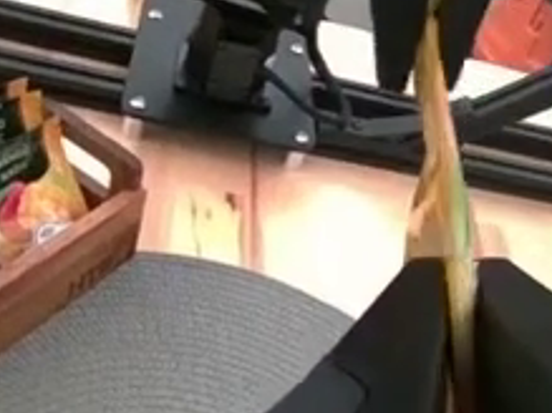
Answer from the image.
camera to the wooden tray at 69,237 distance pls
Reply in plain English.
From where the picture was taken, the wooden tray at 69,237 is about 0.395 metres away.
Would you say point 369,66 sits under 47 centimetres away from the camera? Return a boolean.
false
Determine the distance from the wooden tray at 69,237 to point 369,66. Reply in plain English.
The direct distance between the wooden tray at 69,237 and point 369,66 works out to 0.340 metres.
